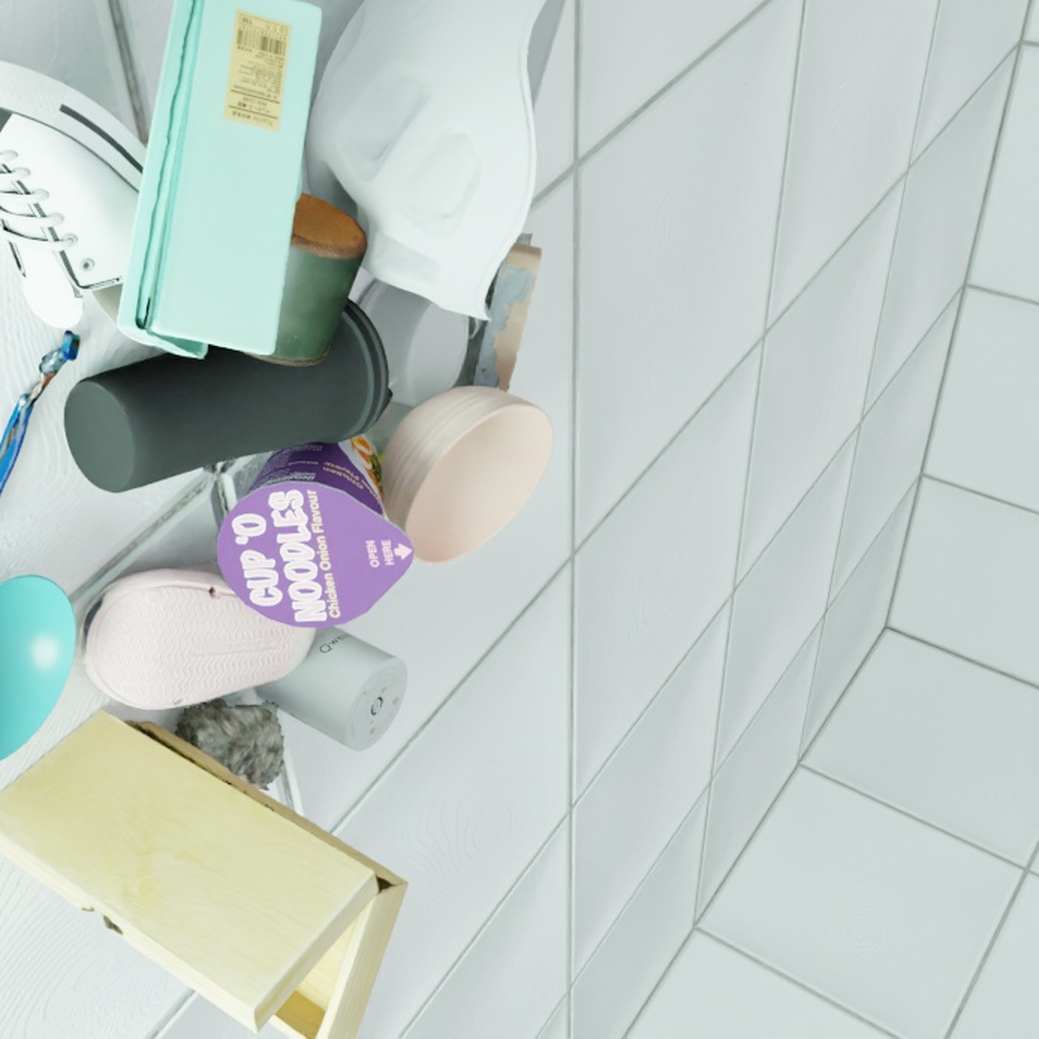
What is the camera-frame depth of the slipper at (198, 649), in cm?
100.2
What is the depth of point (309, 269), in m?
0.81
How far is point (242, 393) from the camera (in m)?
0.84
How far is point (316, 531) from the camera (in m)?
0.93
